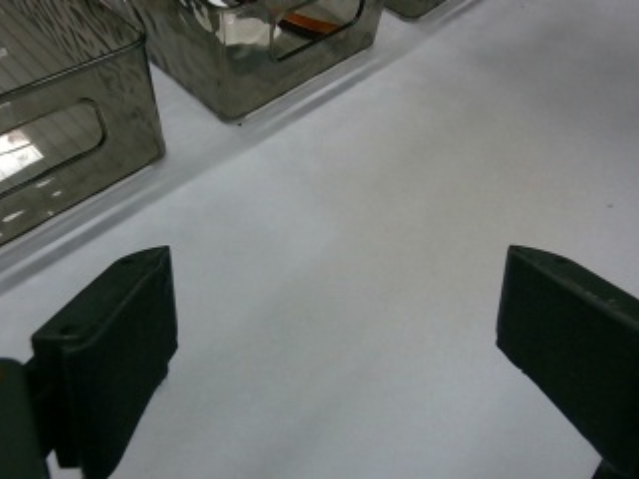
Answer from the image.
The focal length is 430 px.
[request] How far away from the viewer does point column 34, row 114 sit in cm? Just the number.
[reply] 17.6
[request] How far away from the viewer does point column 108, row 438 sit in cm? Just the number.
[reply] 6.6
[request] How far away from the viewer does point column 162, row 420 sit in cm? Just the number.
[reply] 17.8
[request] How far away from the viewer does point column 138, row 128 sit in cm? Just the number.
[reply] 22.5
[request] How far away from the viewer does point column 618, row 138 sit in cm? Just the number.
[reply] 31.6
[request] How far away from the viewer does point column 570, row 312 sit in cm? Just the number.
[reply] 7.9
